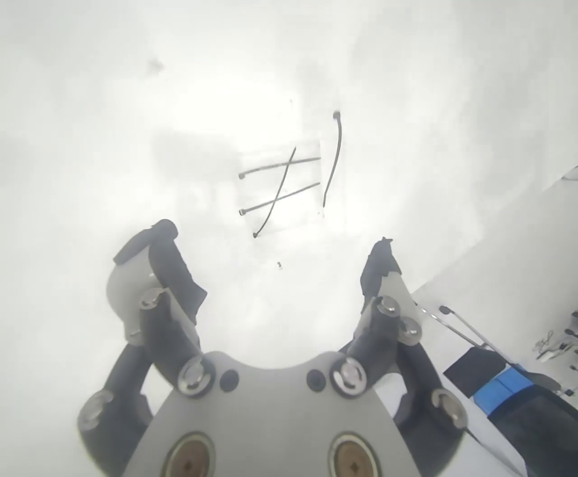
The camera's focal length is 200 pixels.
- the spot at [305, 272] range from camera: 262 mm
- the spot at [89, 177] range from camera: 166 mm
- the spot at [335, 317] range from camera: 311 mm
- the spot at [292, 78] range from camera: 174 mm
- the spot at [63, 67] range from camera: 138 mm
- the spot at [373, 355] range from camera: 67 mm
